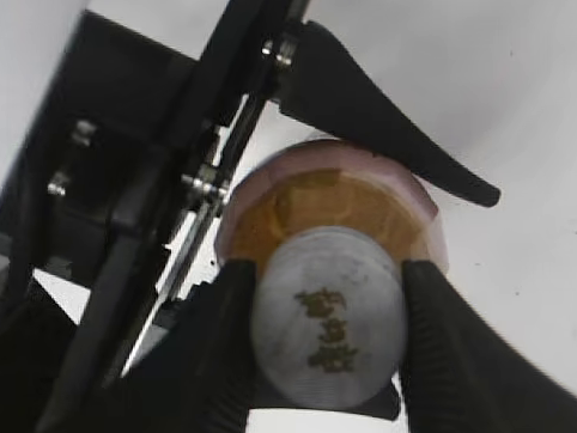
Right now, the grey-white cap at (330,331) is 0.8 in from the gripper tips.
